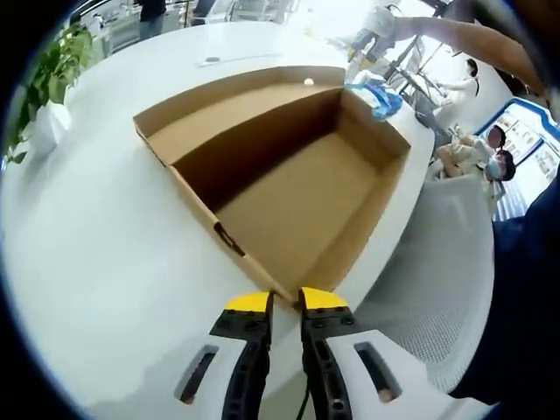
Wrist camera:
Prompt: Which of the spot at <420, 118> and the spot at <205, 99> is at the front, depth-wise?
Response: the spot at <205, 99>

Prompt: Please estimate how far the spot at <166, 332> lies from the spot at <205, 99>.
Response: ~33.0cm

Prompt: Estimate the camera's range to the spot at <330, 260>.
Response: ~18.5cm

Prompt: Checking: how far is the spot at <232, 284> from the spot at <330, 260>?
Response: ~10.8cm

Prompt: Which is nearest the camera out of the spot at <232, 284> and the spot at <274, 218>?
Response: the spot at <232, 284>

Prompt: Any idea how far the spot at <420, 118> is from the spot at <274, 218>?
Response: ~75.5cm

